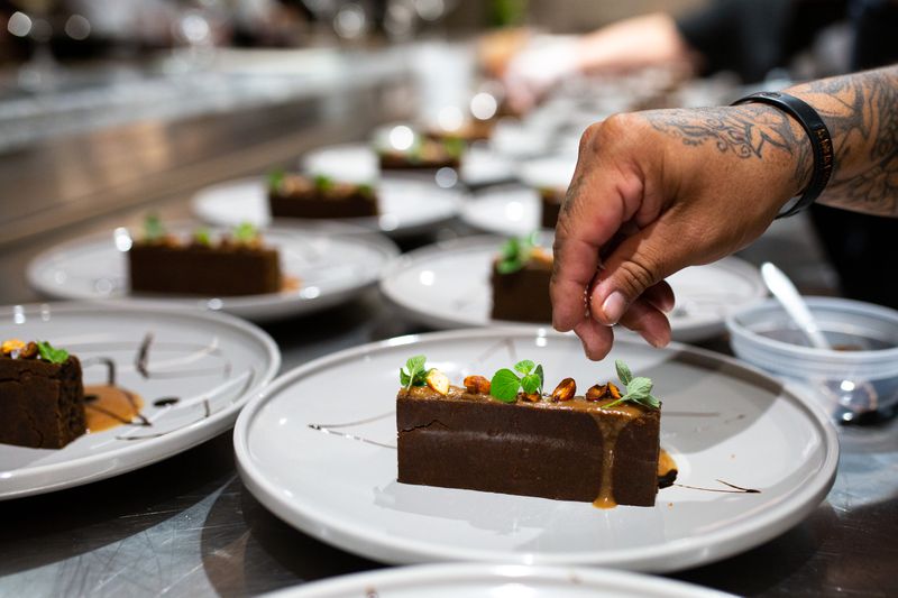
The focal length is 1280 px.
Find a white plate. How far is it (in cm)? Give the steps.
Position in the image: (534, 530)
Edge pixels: (238, 453), (835, 467)
Size in pixels = sqrt((835 - 238)^2 + (467 - 453)^2) = 597 px
Real size: about 25.3 cm
Distance from the camera = focal length * real size / size in pixels = 1280 * 25.3 / 597 = 54.2 cm
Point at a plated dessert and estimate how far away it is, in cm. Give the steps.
Position in the image: (531, 434)
Edge pixels: (396, 421), (659, 450)
Size in pixels = sqrt((659 - 396)^2 + (450 - 421)^2) = 265 px
Real size: about 11.2 cm
Distance from the camera = focal length * real size / size in pixels = 1280 * 11.2 / 265 = 54.1 cm
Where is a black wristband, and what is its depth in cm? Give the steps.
Position in the image: (815, 141)
Edge pixels: (784, 93), (822, 192)
Size in pixels = sqrt((822 - 784)^2 + (192 - 93)^2) = 106 px
Real size: about 4.7 cm
Distance from the camera = focal length * real size / size in pixels = 1280 * 4.7 / 106 = 56.8 cm
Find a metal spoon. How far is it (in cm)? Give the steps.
Position in the image: (793, 304)
Edge pixels: (763, 263), (825, 348)
Size in pixels = sqrt((825 - 763)^2 + (348 - 263)^2) = 105 px
Real size: about 5.7 cm
Distance from the camera = focal length * real size / size in pixels = 1280 * 5.7 / 105 = 69.5 cm
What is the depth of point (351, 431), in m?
0.584
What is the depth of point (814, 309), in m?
0.697
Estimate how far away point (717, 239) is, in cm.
53.4
